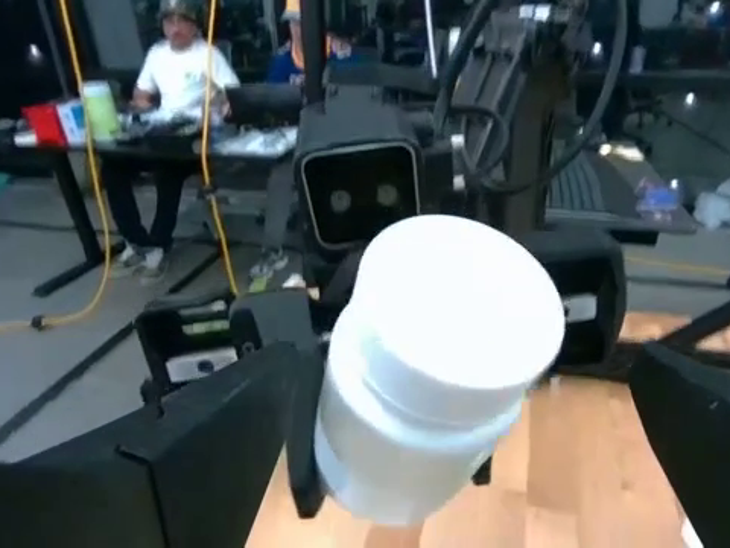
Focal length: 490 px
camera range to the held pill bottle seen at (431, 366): 0.08 m
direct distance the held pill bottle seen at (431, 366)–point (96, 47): 4.24 m
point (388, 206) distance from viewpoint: 0.20 m
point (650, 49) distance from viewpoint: 2.92 m
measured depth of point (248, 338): 0.19 m
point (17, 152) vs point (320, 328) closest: point (320, 328)
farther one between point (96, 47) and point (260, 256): point (96, 47)
